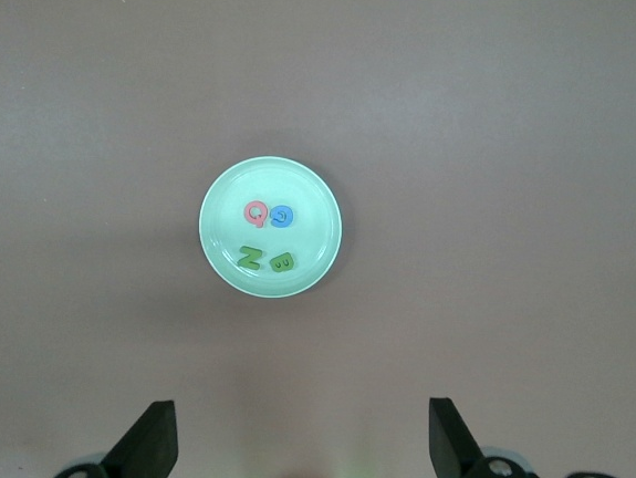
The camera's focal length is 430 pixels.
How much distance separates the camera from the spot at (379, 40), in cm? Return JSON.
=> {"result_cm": 57.1}
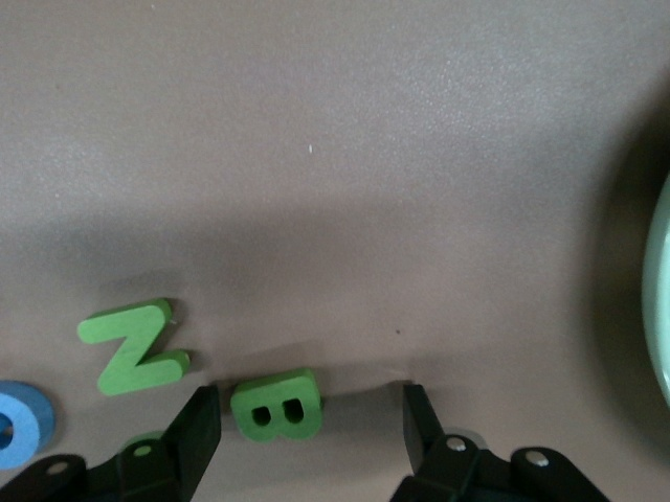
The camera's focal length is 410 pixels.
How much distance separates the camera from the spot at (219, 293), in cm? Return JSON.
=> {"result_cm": 14.5}
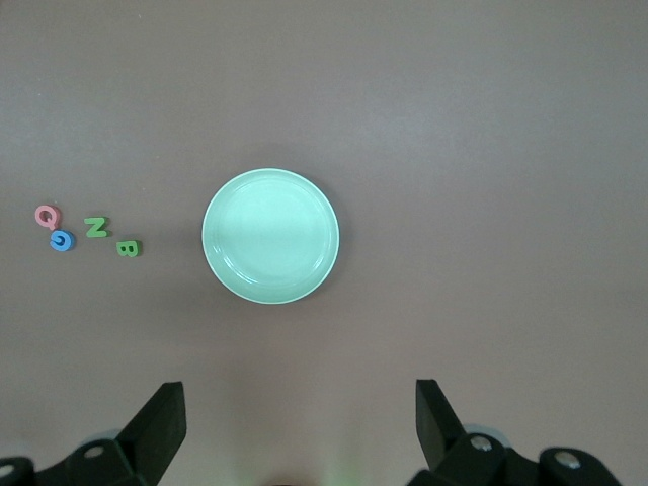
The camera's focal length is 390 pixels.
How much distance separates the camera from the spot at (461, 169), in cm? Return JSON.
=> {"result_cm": 56.8}
